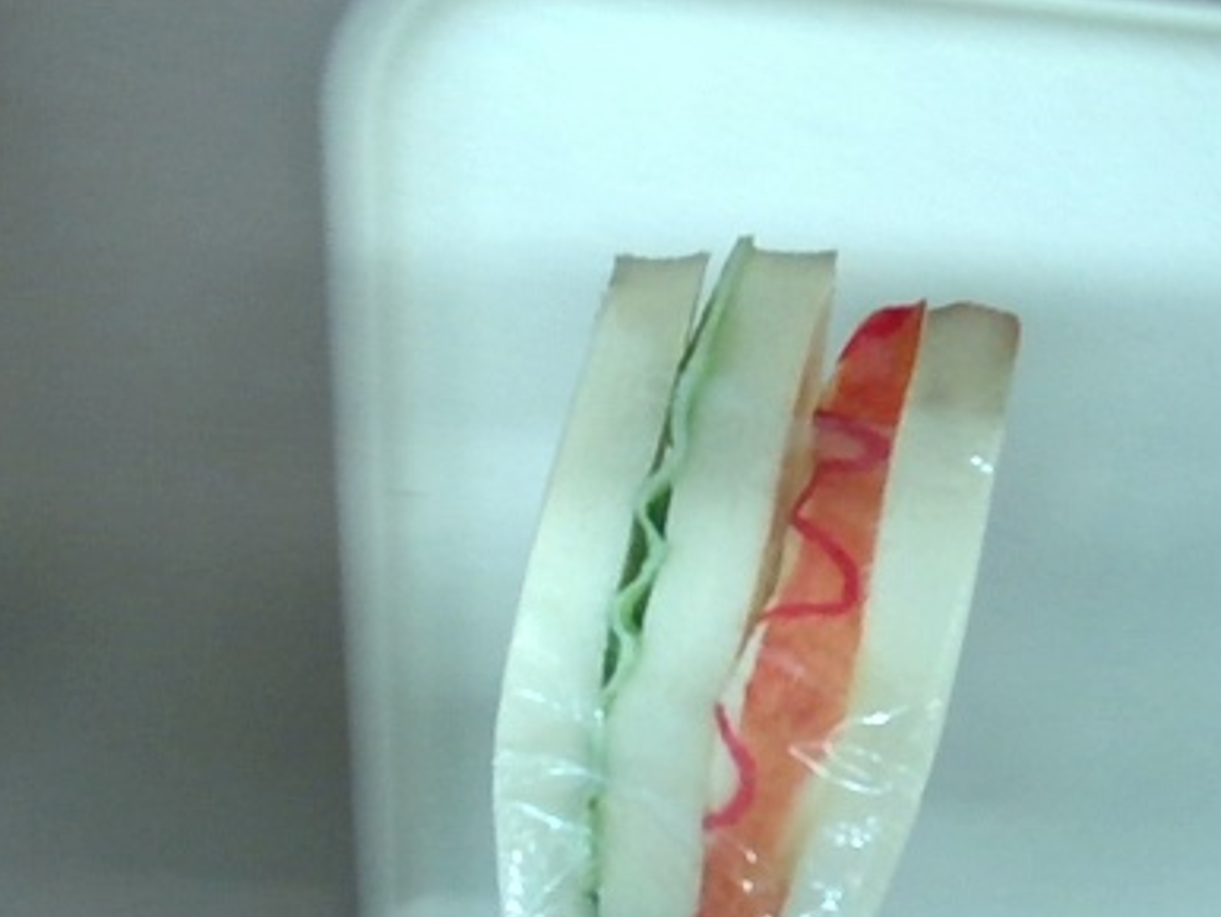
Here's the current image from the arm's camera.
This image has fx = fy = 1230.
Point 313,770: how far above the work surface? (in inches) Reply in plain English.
It's 0.0in up.
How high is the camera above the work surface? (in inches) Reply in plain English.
It's 9.7in up.
